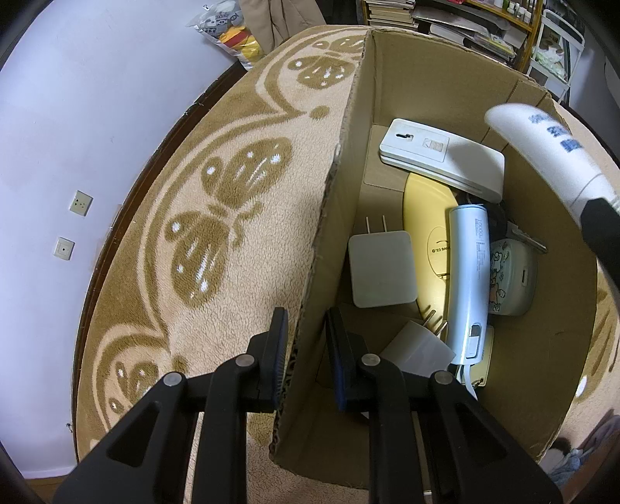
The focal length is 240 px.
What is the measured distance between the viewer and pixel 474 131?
0.157 m

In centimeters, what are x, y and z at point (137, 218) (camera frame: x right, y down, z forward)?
(-23.9, -5.0, 27.5)

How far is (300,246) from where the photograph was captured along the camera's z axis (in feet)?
0.656

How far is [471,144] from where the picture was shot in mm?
150

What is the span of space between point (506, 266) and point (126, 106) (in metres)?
1.133

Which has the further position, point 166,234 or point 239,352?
point 166,234

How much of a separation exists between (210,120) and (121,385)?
15.51 inches

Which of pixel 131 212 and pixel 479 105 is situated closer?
pixel 479 105

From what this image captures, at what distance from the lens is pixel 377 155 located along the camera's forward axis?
0.192 meters

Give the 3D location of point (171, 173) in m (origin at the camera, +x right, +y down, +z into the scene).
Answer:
(-0.185, -0.109, 0.277)

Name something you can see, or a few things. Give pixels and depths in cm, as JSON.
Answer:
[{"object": "beige patterned rug", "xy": [233, 232], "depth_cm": 22.2}]

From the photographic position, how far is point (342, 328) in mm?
99

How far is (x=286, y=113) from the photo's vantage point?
0.823ft

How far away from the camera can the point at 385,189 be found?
186mm

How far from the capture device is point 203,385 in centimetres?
6.9

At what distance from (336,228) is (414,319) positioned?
0.103 m

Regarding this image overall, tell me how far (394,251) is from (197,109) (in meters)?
1.155

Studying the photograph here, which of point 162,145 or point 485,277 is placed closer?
point 485,277
